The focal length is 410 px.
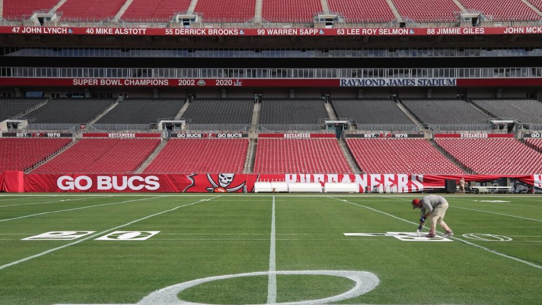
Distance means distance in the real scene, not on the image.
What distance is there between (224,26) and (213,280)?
51.1 metres

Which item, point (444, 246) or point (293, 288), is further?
point (444, 246)

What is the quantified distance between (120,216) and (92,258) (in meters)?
7.64

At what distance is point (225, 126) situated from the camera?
47.2 meters

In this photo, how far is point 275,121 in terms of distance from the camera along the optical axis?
48640mm

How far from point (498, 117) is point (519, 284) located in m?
48.8

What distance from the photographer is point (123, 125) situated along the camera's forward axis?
46875mm

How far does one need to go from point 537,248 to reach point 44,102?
2246 inches

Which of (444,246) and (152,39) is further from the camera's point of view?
(152,39)

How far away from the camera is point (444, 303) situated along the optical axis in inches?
217

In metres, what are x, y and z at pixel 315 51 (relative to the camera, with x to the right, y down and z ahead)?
(5.99, -13.55, 55.24)

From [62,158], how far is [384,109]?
37.1 meters

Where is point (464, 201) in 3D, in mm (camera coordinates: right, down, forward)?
(11846, 2974, 25322)

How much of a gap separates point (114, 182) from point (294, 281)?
31.6 metres

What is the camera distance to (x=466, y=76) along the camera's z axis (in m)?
54.0

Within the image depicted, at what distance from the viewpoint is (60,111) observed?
5056 cm

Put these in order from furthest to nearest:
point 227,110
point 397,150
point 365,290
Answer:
point 227,110
point 397,150
point 365,290

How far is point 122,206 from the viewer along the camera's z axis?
19983 mm

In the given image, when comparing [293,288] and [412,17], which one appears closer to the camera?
[293,288]

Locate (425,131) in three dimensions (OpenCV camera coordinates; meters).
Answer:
(17.28, -2.30, 46.08)

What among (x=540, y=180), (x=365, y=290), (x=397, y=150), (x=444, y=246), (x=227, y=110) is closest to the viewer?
(x=365, y=290)

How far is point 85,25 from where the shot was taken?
53.3 meters

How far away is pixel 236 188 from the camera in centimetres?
3500
